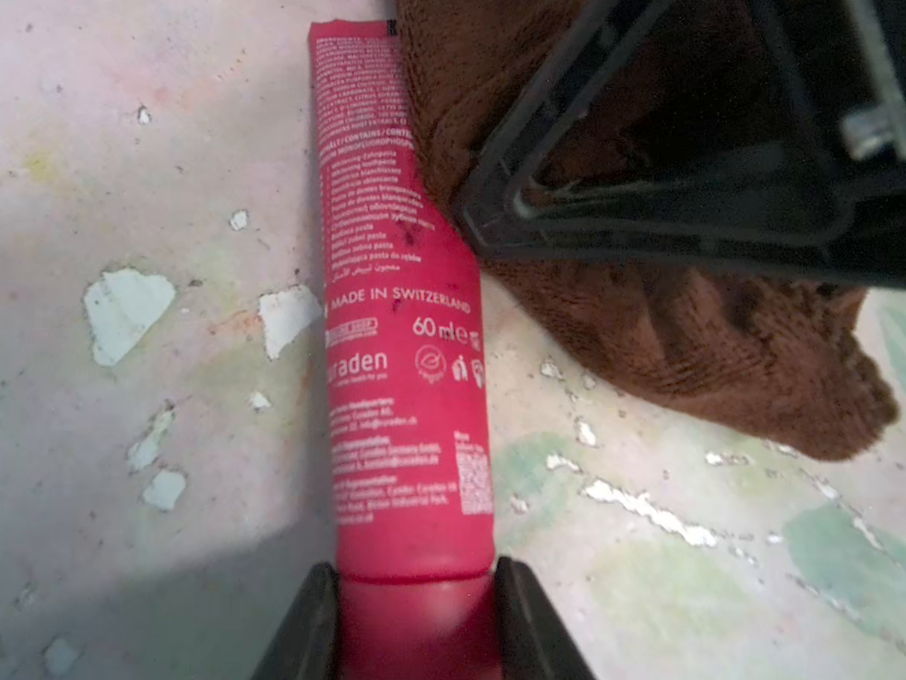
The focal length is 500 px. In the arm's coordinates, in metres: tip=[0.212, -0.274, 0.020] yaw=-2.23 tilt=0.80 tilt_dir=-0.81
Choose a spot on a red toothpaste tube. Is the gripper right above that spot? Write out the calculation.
Red toothpaste tube: at (399, 308)
Going straight down, the gripper lands at: (419, 566)
Gap right in the picture ≈ -0.005 m
Gap up in the picture ≈ 0.044 m
Picture right, in the arm's axes = (cos(yaw), sin(yaw)) = (cos(-2.23), sin(-2.23)) = (-0.612, -0.790)
Picture up, in the arm's axes = (-sin(yaw), cos(yaw)) = (0.790, -0.612)
Move = gap right × picture right + gap up × picture up = -0.005 × (-0.612, -0.790) + 0.044 × (0.790, -0.612) = (0.038, -0.023) m
New position = tip + move = (0.212, -0.274) + (0.038, -0.023) = (0.250, -0.297) m
Length of the move = √(0.038² + (-0.023)²) = 0.044 m
Lined up (within 0.02 m)? 0.044 ≥ 0.02, so no
